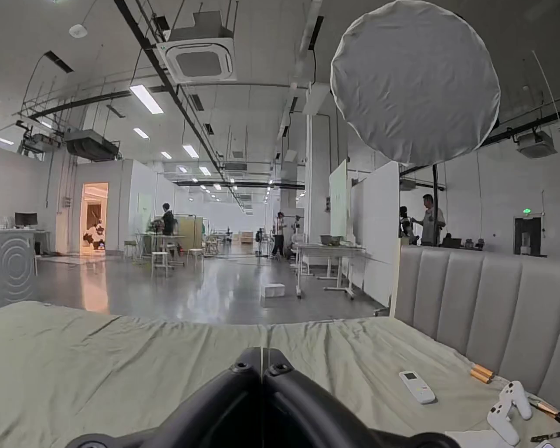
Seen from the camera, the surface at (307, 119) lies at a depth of 6.43 m.
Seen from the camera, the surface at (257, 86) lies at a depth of 6.13 m.
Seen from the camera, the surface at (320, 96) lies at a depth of 4.26 m.
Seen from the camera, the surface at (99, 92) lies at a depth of 4.50 m.
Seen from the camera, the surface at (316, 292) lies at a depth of 3.72 m.
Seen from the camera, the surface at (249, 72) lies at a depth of 5.56 m.
